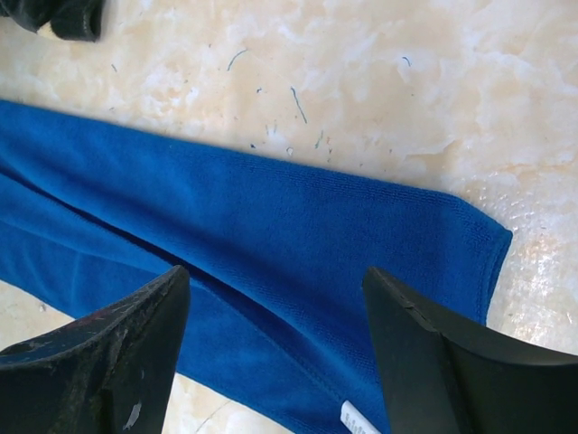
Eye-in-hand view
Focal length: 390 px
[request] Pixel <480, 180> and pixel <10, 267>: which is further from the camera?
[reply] pixel <10, 267>
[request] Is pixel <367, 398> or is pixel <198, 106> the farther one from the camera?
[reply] pixel <198, 106>
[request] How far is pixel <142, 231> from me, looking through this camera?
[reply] 26.8 cm
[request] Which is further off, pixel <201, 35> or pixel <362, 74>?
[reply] pixel <201, 35>
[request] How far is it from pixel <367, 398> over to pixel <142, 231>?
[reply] 17.8 cm
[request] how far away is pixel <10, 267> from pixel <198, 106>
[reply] 22.7 cm
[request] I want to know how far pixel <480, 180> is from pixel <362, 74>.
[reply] 8.8 cm
